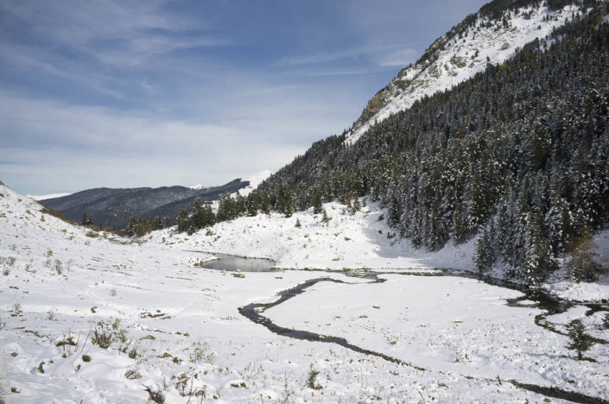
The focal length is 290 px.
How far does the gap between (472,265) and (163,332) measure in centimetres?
5159

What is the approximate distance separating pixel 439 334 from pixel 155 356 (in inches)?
703

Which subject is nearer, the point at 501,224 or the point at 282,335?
the point at 282,335

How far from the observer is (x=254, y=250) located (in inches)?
2899

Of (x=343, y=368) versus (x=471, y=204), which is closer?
(x=343, y=368)

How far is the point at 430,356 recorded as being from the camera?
1656 cm

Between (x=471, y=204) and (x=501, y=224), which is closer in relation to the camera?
(x=501, y=224)

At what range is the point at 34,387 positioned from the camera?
5531mm

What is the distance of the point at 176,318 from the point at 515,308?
28.4 meters

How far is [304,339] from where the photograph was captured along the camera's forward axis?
19.0m

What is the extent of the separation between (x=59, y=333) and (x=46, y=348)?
2.88 meters

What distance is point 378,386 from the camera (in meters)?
10.7

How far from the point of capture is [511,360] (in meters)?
15.6

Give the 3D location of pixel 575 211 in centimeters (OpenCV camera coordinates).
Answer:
(3898, 130, 4203)

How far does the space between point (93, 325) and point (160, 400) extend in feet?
29.5

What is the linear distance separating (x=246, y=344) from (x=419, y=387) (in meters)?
8.97

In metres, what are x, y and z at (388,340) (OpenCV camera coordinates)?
(5.48, 9.07, 19.12)

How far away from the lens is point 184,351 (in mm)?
11773

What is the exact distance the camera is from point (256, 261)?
64.8m

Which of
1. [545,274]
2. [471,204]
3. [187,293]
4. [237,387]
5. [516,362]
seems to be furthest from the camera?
[471,204]

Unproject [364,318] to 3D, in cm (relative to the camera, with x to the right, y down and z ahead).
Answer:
(499, 965, 2412)

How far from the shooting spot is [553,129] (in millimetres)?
65375

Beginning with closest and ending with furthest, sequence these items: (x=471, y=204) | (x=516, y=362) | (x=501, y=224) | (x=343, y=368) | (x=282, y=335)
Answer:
(x=343, y=368) < (x=516, y=362) < (x=282, y=335) < (x=501, y=224) < (x=471, y=204)
